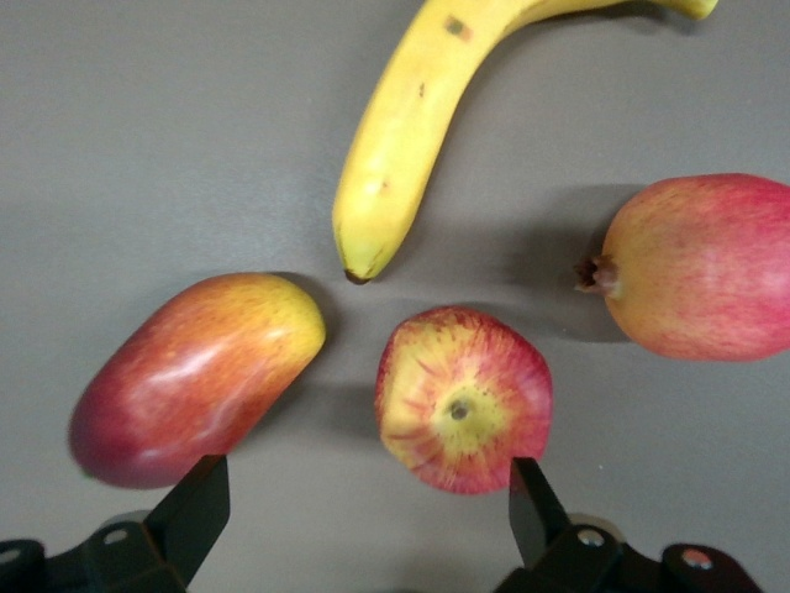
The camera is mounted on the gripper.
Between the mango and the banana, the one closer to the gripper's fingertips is the mango.
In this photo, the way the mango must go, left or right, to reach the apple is right.
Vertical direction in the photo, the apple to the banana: up.
